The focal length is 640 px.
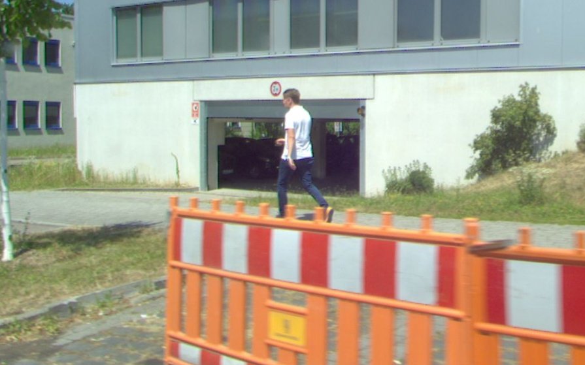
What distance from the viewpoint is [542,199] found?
9324mm

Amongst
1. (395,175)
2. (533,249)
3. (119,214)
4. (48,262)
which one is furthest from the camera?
(395,175)

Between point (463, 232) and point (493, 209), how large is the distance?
1.59 m

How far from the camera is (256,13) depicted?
2186cm

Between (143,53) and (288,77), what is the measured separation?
630 cm

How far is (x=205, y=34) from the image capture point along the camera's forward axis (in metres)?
19.9

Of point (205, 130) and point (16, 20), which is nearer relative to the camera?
point (16, 20)

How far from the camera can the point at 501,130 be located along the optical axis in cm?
1358

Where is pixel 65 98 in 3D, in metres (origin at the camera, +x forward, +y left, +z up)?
(40.13, 12.91, 4.74)

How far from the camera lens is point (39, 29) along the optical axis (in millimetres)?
7852

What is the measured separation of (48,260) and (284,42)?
11.8m

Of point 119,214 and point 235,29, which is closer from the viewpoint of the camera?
point 119,214

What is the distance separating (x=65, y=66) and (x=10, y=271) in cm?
3525

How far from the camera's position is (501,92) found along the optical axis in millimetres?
13952

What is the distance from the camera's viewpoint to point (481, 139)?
1365 cm

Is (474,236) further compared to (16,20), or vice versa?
(474,236)

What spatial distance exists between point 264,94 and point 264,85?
225 mm

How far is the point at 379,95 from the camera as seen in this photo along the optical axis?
16065mm

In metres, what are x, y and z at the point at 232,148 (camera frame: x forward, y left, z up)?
(25.60, 2.20, 1.27)

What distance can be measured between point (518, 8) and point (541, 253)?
8775mm

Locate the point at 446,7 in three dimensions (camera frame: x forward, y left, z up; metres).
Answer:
(14.88, -3.68, 4.05)

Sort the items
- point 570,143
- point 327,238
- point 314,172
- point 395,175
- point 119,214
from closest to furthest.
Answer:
point 327,238, point 314,172, point 119,214, point 570,143, point 395,175

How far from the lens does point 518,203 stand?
31.7ft
